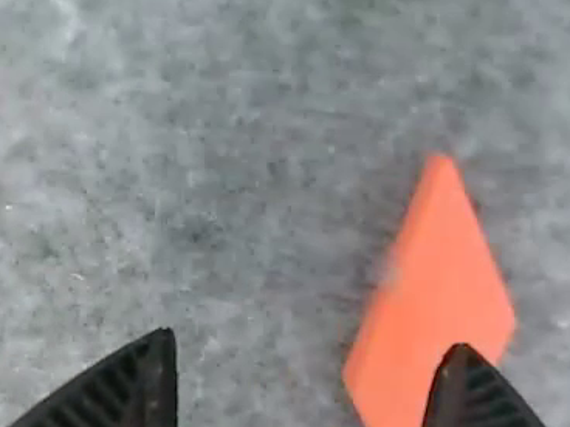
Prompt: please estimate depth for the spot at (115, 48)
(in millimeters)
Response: Depth: 128 mm.

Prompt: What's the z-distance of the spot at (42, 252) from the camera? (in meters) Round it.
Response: 0.14 m, roughly.

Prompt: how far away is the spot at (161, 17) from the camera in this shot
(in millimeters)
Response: It's about 128 mm away.

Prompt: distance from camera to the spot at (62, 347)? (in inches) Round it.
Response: Roughly 6 in from the viewpoint.

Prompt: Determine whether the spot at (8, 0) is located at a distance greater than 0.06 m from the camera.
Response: yes

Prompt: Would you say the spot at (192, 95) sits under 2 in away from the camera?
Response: no

